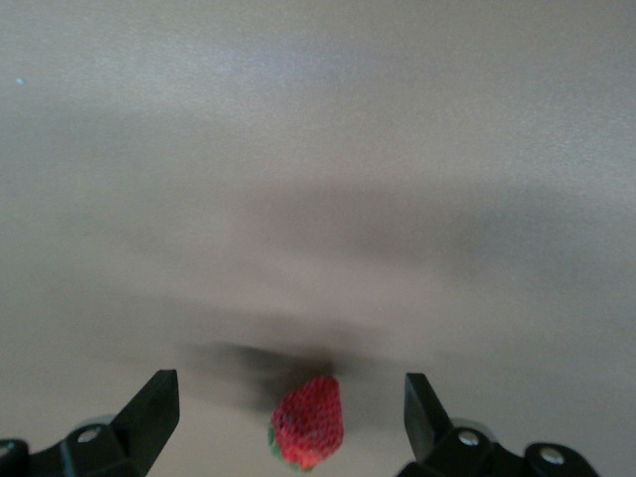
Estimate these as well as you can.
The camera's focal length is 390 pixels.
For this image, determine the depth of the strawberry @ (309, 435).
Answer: 15.3 cm
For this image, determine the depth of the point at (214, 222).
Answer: 16.1 cm
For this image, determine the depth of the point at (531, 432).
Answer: 17.5 cm
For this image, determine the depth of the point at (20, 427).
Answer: 19.4 cm
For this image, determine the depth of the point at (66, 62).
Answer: 14.9 cm
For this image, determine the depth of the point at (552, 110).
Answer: 14.1 cm
